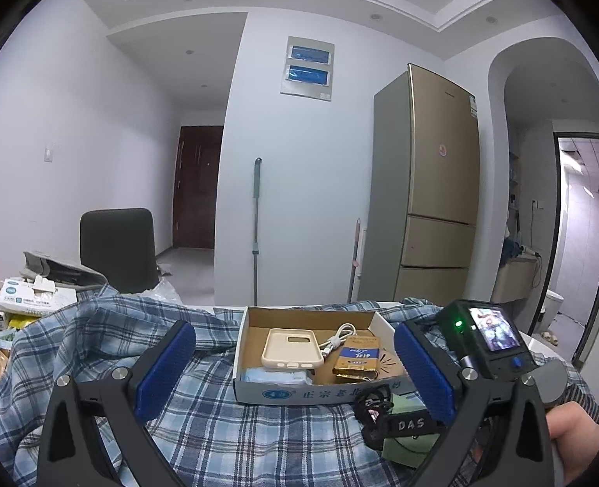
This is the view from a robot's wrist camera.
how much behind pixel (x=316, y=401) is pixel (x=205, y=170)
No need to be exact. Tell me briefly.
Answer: Pixel (x=205, y=170) is 136 inches farther back.
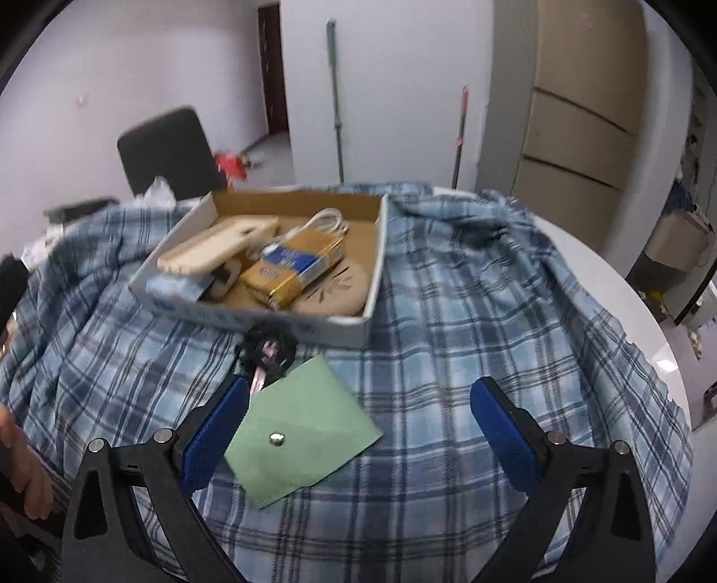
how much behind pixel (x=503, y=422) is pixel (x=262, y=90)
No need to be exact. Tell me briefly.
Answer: Pixel (x=262, y=90) is 112 inches farther back.
